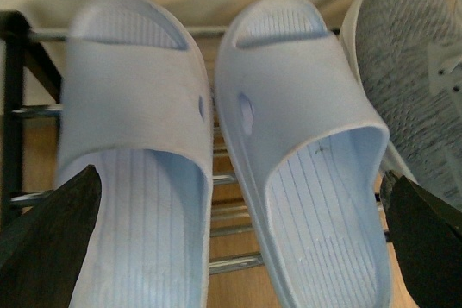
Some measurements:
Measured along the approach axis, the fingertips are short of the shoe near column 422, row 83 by 13 cm.
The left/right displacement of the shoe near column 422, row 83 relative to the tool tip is 14 cm to the right.
